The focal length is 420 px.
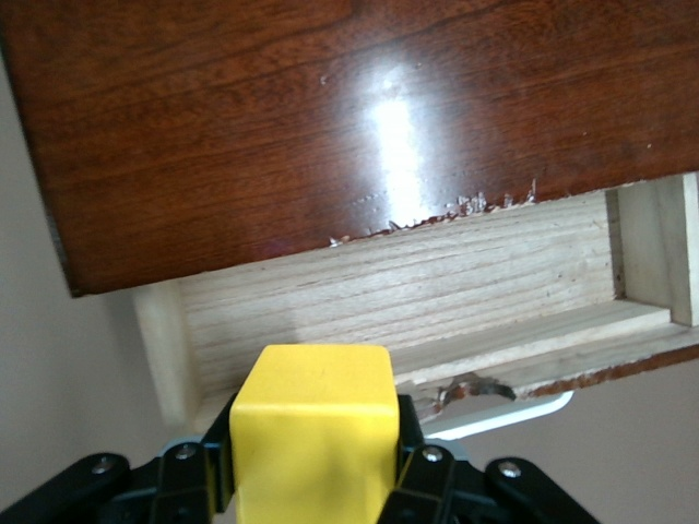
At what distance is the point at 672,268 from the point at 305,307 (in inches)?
9.19

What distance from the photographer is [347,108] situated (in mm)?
179

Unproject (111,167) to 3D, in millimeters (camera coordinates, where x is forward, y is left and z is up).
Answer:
(168, 96, 38)

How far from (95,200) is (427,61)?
0.492 ft

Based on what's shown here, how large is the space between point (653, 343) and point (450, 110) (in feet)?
0.613

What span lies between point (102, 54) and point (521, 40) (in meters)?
0.177

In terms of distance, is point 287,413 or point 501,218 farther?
point 501,218

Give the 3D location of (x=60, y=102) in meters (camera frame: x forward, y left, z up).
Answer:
(0.163, 0.114, 0.063)

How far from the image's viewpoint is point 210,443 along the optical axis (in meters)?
0.122

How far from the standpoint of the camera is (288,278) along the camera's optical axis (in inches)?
10.52

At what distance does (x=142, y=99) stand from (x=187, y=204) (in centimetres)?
4.5

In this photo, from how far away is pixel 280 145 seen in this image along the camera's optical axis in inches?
6.94

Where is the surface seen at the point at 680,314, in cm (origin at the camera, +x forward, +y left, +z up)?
(26.3, -20.7, -3.2)

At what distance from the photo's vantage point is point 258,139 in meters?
0.175

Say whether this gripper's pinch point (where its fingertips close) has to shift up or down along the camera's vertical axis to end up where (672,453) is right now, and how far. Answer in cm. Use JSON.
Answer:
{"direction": "down", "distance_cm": 15.3}

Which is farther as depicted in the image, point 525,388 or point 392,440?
point 525,388

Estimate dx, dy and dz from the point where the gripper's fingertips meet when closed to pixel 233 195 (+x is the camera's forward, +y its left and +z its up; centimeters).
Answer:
(1.1, 3.9, 8.8)

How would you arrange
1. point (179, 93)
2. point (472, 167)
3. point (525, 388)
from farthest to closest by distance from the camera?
point (525, 388) > point (472, 167) > point (179, 93)

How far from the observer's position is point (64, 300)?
0.304m

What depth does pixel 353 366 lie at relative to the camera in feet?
0.499

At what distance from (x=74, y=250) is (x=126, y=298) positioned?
0.505ft

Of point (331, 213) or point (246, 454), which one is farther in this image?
point (331, 213)

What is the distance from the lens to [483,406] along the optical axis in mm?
264

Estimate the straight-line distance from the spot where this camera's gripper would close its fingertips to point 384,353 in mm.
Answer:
34

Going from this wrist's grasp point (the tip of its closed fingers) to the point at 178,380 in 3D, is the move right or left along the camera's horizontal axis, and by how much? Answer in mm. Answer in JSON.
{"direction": "left", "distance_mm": 79}

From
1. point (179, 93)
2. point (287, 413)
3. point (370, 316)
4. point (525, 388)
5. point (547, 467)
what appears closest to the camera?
point (287, 413)

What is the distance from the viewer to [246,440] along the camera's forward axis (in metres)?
0.124
